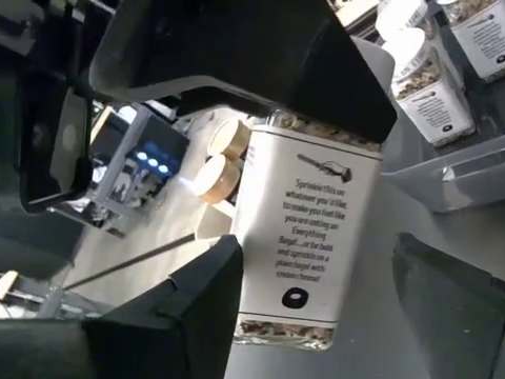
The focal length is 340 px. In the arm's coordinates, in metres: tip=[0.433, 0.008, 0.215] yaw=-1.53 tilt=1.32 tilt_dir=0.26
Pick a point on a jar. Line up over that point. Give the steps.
Jar: at (298, 253)
Where the gripper would land: (316, 251)
Gap right in the picture ≈ -0.006 m
Gap up in the picture ≈ 0.001 m
Picture right, in the arm's axes = (cos(yaw), sin(yaw)) = (cos(-1.53), sin(-1.53)) = (0.041, -0.999)
Picture up, in the arm's axes = (-sin(yaw), cos(yaw)) = (0.999, 0.041)
Move = gap right × picture right + gap up × picture up = -0.006 × (0.041, -0.999) + 0.001 × (0.999, 0.041) = (0.001, 0.006) m
Goal = tip + move = (0.433, 0.008) + (0.001, 0.006) = (0.434, 0.014) m
Length of the move = √(0.001² + 0.006²) = 0.006 m
Lined up before moving (within 0.02 m)? 0.006 < 0.02, so yes
